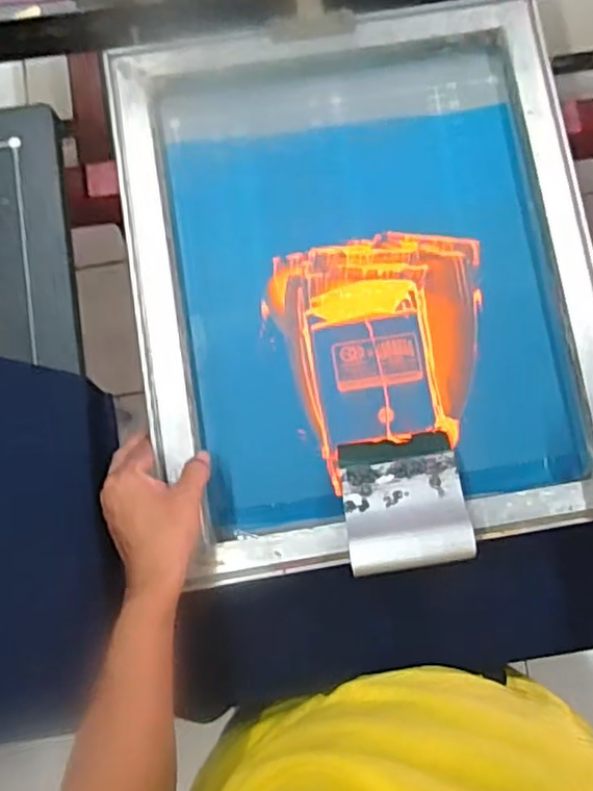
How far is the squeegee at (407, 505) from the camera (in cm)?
56.7
